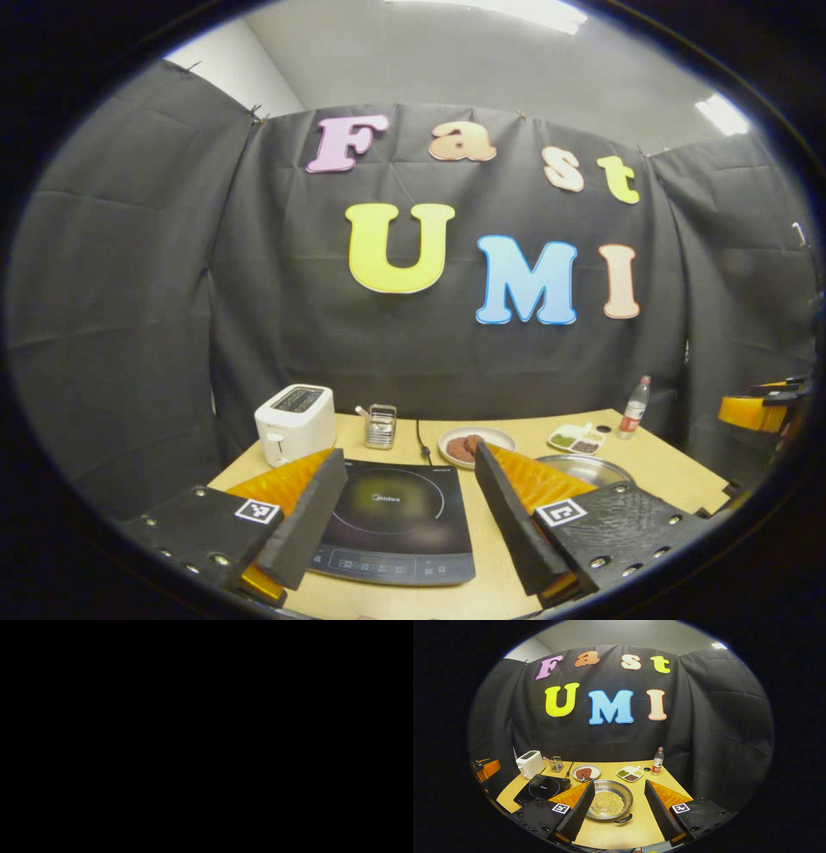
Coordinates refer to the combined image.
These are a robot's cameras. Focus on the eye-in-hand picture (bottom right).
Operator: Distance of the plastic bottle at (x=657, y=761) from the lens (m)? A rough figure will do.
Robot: 0.61 m.
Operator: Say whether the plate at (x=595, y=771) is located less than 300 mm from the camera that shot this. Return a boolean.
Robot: False
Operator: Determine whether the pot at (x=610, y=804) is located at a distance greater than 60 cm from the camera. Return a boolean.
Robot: False
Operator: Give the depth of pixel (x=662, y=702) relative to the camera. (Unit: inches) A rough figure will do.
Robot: 33 in.
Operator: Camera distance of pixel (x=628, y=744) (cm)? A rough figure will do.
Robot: 87 cm.
